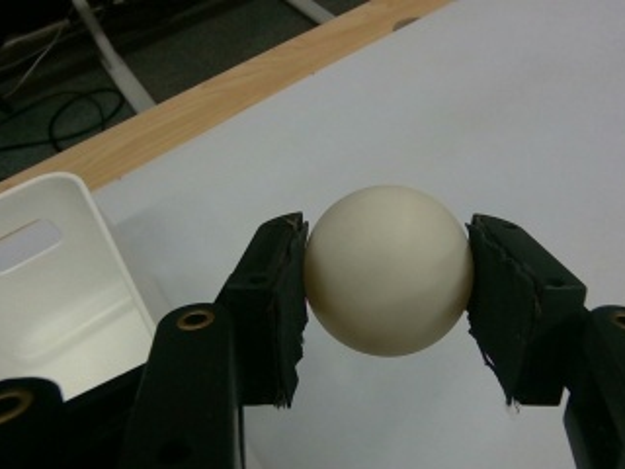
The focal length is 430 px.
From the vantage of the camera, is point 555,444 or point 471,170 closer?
point 555,444

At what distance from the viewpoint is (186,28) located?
1808 millimetres

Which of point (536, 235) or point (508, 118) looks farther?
point (508, 118)

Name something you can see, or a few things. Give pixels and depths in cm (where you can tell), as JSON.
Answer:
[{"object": "bin", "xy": [32, 284], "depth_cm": 26.2}, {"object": "ball", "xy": [389, 272]}]

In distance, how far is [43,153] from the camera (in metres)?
1.458

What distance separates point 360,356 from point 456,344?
0.057m

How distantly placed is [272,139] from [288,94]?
61 millimetres

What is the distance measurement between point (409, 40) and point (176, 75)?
1387 millimetres

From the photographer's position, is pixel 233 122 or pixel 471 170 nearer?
pixel 471 170

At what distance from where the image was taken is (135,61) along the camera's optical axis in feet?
5.591

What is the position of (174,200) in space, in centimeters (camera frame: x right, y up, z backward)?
(-10.6, 2.7, -34.1)

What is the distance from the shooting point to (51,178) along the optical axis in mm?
229

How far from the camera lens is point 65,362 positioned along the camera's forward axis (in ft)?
0.889

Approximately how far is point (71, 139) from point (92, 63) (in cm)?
43.7

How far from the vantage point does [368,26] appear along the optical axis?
48.7cm

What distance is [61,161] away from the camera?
0.421m

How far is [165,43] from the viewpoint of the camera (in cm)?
175.8

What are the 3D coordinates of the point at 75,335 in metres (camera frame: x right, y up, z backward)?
(-0.150, -0.064, -0.281)
